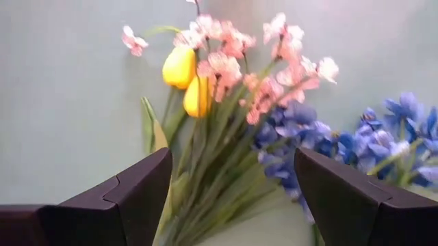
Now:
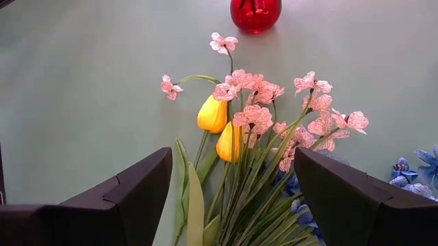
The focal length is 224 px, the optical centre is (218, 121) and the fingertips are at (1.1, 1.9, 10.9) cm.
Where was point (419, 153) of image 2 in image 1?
[387, 103]
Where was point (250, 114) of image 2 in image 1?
[216, 64]
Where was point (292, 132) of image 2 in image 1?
[261, 83]
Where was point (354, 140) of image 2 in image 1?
[324, 90]
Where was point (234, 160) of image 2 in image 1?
[201, 116]
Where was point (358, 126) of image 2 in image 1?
[328, 75]
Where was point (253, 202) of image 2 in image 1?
[221, 157]
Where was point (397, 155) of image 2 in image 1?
[364, 104]
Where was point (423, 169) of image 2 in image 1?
[387, 117]
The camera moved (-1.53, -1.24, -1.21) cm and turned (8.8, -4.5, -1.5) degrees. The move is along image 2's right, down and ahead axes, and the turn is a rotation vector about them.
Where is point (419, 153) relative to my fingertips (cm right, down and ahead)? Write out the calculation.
Same point in image 1: (387, 103)
Lens distortion: small, but the shift is too small to rely on once the turn is undone
Estimated depth: about 19.5 cm
Right of the camera: about 17.8 cm
Down from the camera: about 2.8 cm
Offset = (right, down, depth) - fingertips = (17.8, 2.8, 19.5) - (1.1, 1.9, 10.9) = (16.7, 0.9, 8.6) cm
Between the fingers? no
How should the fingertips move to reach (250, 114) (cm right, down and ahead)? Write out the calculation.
Same point in image 1: (216, 64)
Lens distortion: small
With the camera's turn undone = (216, 64) rotated by (-8.8, 4.5, 1.5) degrees = (234, 100)
Disparity in x = 234 - 250 = -16 px
Pixels from centre = 234 - 218 = 16 px
Depth = (focal length * move right - pixels from centre * move ahead) / disparity = (224 * (-1.53) - 16 * (-1.21)) / (-16) = (-342.72 - (-19.36)) / (-16) = -323.36 / (-16) = 20.2 cm
Right of the camera = (x - centre x) * depth / focal length = (250 - 218) * 20.2 / 224 = 2.9 cm
Down from the camera = (y - centre y) * depth / focal length = (114 - 121) * 20.2 / 224 = -0.6 cm
Offset = (right, down, depth) - fingertips = (2.9, -0.6, 20.2) - (1.1, 1.9, 10.9) = (1.8, -2.5, 9.3) cm
Between the fingers? no
